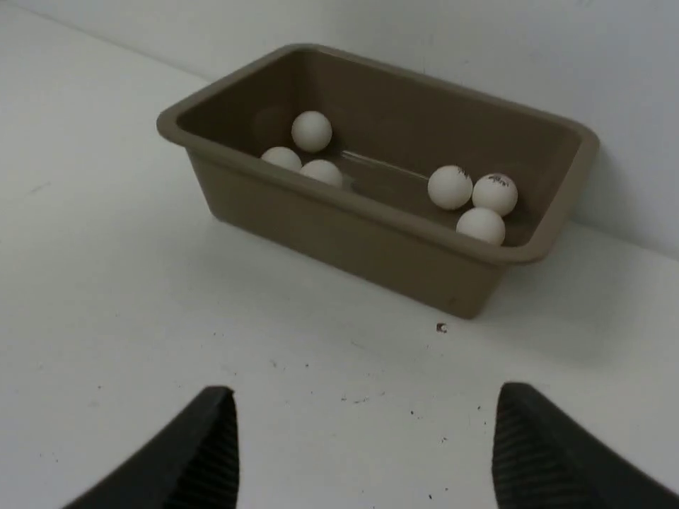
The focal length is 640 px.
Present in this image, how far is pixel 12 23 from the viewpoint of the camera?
2.939ft

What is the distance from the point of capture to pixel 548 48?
0.547 metres

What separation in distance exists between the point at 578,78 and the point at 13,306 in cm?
48.0

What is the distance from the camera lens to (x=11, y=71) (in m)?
0.778

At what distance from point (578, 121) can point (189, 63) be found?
45.0 cm

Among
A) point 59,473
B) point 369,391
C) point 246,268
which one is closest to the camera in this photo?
point 59,473

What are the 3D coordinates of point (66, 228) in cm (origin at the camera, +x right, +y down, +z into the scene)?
(-22.6, -2.1, 53.8)

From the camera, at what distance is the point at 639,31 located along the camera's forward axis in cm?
50.4

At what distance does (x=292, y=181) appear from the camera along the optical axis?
1.507 ft

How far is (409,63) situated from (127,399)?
0.402 meters

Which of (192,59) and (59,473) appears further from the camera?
(192,59)

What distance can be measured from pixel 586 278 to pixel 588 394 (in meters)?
0.137

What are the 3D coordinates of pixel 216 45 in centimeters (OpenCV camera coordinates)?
(-13.9, -23.6, 73.2)

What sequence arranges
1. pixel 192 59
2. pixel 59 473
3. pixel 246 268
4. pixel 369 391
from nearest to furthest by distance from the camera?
pixel 59 473, pixel 369 391, pixel 246 268, pixel 192 59

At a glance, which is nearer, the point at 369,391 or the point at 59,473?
the point at 59,473

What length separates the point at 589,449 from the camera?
0.292 feet

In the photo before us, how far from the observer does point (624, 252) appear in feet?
1.927

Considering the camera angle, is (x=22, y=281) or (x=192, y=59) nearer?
(x=22, y=281)

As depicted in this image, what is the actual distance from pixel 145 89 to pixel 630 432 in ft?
2.063

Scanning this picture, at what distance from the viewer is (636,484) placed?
80 mm

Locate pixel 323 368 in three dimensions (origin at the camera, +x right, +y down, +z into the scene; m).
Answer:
(-0.011, 0.079, 0.442)

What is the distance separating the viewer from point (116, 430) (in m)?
0.388

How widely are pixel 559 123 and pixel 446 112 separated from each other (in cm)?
10.1
